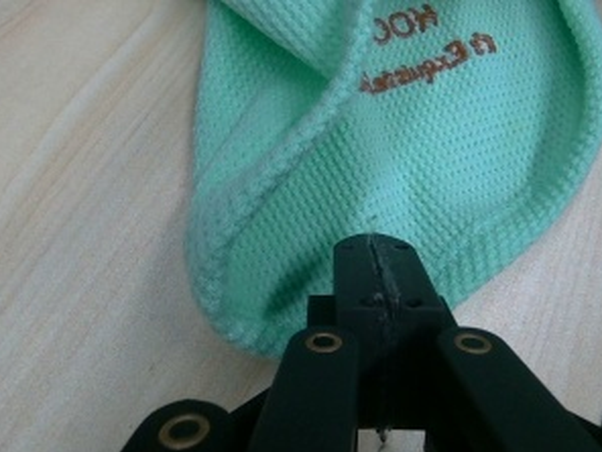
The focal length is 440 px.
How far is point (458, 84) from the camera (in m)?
0.132
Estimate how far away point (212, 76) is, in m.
0.109
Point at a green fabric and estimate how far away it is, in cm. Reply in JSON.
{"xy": [434, 153], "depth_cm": 10.9}
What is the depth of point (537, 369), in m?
0.116
